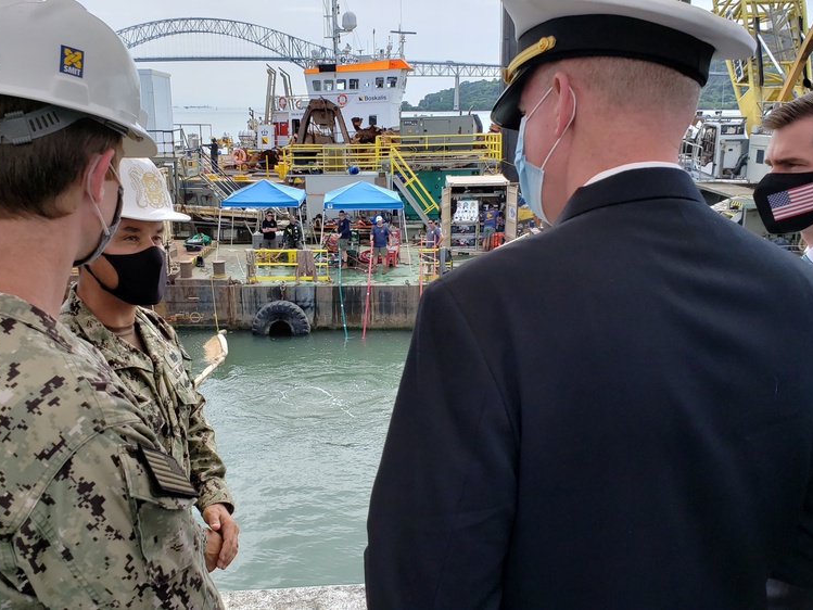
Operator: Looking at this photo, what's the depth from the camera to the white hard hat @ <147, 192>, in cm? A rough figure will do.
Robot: The white hard hat @ <147, 192> sits about 192 cm away.
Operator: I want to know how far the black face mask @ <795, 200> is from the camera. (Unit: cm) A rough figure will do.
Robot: I'd estimate 166 cm.
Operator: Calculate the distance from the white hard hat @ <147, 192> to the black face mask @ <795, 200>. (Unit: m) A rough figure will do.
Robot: 1.38 m or so.
